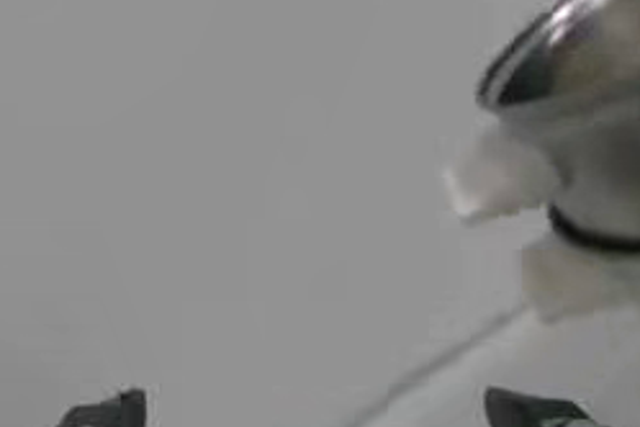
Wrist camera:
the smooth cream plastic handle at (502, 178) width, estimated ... 42 mm
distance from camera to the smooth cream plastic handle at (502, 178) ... 362 mm
